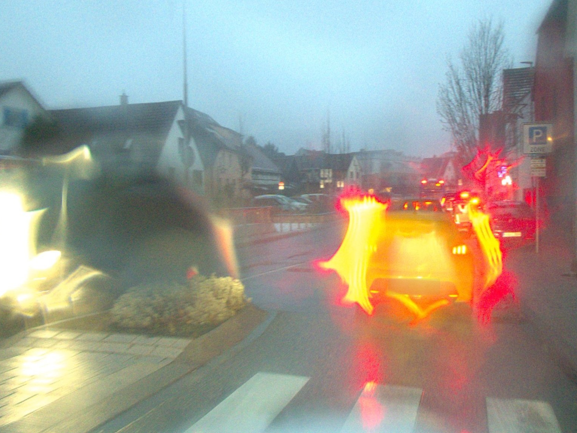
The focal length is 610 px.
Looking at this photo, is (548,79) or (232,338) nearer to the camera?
(232,338)

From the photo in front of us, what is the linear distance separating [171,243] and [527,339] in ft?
15.3

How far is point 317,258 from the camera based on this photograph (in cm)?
1625

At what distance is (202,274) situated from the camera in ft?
27.4

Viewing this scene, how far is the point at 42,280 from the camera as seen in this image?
8.51 metres

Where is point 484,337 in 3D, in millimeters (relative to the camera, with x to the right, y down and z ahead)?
(2392, 1403, 7408)

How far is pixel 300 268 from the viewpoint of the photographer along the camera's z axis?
46.5ft

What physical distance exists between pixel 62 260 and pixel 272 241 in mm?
14315

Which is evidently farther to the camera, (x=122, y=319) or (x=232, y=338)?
(x=122, y=319)

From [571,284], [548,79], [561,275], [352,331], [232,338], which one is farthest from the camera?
[548,79]

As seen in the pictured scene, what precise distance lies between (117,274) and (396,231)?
3.79m

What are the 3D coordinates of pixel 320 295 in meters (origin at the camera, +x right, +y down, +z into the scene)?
(0.53, 1.27, 10.31)

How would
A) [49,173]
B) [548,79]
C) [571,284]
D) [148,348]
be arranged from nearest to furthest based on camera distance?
[148,348], [571,284], [548,79], [49,173]

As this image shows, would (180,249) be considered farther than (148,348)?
Yes

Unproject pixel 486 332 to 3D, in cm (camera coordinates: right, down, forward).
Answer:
(249, 139, 763)

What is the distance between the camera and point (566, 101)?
25.8 m

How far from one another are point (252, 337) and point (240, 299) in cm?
82

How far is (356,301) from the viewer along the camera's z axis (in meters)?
8.52

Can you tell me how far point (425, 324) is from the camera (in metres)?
8.09

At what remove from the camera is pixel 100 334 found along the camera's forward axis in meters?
6.71

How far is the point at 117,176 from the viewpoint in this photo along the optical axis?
4854 centimetres

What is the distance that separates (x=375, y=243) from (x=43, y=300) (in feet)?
15.8

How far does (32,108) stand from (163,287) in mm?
31843
